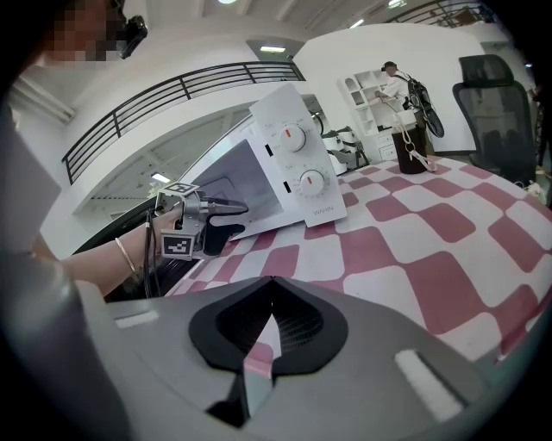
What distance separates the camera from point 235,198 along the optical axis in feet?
1.911

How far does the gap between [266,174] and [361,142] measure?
2.857m

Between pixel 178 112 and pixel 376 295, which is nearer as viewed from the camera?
pixel 376 295

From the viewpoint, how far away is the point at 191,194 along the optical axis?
0.223 m

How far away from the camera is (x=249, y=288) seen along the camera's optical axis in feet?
0.270

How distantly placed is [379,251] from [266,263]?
0.613 feet

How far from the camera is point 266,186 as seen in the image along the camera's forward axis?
0.548 metres

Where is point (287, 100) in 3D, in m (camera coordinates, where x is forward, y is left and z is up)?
(0.152, -0.017, 0.170)

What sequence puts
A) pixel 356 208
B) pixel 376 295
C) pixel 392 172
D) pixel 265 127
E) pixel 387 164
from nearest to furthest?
pixel 376 295, pixel 265 127, pixel 356 208, pixel 392 172, pixel 387 164

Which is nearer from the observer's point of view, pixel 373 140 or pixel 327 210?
pixel 327 210

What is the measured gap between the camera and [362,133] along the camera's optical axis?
1.920 metres

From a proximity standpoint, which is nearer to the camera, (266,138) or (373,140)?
(266,138)

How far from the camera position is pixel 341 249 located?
0.589 feet

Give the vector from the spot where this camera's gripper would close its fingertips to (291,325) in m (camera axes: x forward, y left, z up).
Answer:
(-0.029, -0.018, -0.026)

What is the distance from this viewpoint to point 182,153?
9.357 feet

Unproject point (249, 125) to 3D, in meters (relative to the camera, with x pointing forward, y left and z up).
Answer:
(0.210, 0.048, 0.169)

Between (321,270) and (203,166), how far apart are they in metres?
0.325

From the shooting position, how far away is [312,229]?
0.264m

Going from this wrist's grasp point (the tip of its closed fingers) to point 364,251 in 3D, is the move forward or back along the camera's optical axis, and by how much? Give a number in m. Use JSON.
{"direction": "forward", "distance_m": 0.048}

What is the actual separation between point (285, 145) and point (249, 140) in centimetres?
9.2

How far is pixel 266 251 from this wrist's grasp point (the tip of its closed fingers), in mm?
170

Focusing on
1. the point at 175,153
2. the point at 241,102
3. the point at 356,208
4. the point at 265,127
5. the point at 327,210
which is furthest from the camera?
the point at 175,153

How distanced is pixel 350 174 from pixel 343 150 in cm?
241.5

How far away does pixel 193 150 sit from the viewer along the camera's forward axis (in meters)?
3.079

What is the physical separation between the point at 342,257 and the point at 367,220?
0.300 ft

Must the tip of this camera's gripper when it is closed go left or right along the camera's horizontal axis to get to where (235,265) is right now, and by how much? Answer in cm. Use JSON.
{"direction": "left", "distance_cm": 8.4}

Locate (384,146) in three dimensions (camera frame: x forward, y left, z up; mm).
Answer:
(1561, -1726, 1106)
